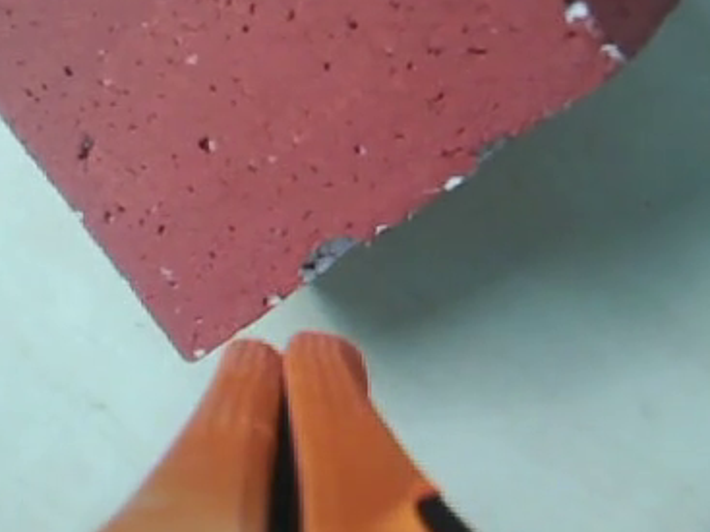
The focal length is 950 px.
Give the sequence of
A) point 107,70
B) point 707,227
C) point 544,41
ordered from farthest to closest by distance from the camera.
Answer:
point 707,227
point 107,70
point 544,41

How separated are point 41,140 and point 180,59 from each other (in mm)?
43

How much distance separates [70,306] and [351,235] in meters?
0.122

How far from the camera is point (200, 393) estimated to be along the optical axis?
261 millimetres

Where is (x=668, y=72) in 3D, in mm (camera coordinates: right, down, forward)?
(71, -44, 219)

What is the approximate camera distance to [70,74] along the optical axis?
0.193 meters

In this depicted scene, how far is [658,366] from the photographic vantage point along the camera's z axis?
0.756 feet

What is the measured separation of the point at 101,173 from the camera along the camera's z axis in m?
0.198

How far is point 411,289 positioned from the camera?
24.2 cm

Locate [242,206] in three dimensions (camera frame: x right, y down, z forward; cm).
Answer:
(-2.2, -1.2, 18.5)

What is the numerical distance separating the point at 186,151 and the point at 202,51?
21 millimetres

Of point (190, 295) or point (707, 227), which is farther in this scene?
point (707, 227)

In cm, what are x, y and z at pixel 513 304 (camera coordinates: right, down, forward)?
(3.8, 0.9, 23.6)

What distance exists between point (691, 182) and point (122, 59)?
5.10 inches

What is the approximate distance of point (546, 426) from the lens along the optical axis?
23.9 centimetres

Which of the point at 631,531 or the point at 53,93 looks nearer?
the point at 53,93

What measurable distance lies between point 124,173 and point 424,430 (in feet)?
0.335

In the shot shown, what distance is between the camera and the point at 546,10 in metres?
0.145

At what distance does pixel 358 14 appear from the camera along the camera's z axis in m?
0.159

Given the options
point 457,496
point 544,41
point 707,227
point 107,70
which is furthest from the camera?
point 457,496

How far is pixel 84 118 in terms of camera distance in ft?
0.641

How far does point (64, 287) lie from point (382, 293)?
0.300ft
